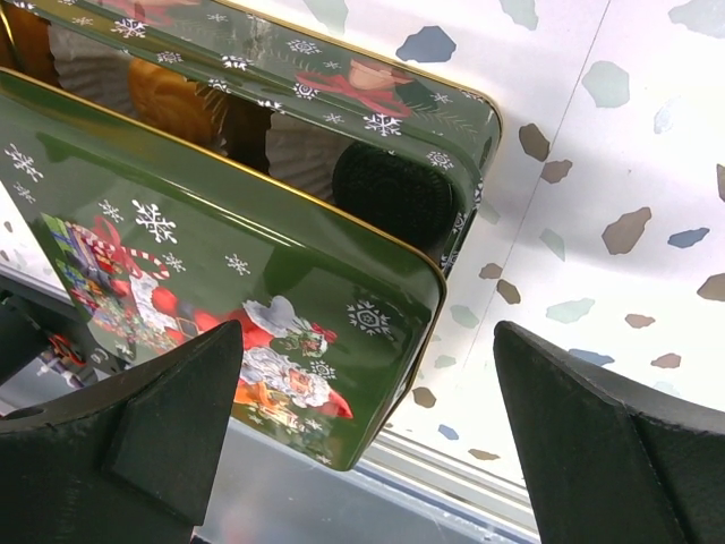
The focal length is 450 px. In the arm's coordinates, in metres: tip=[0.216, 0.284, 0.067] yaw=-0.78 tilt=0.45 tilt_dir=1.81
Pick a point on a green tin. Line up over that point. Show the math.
Green tin: at (170, 240)
Going straight down, the gripper lands at: (367, 332)
Gap right in the picture ≈ -0.064 m
Gap up in the picture ≈ 0.028 m
Picture right, in the arm's axes = (cos(yaw), sin(yaw)) = (cos(-0.78), sin(-0.78)) = (0.711, -0.703)
Picture up, in the arm's axes = (-sin(yaw), cos(yaw)) = (0.703, 0.711)
Move = gap right × picture right + gap up × picture up = -0.064 × (0.711, -0.703) + 0.028 × (0.703, 0.711) = (-0.026, 0.065) m
Target = tip + move = (0.216, 0.284) + (-0.026, 0.065) = (0.190, 0.349) m
Distance to move = √((-0.026)² + 0.065²) = 0.070 m
Already lined up (within 0.02 m)? 0.070 ≥ 0.02, so no
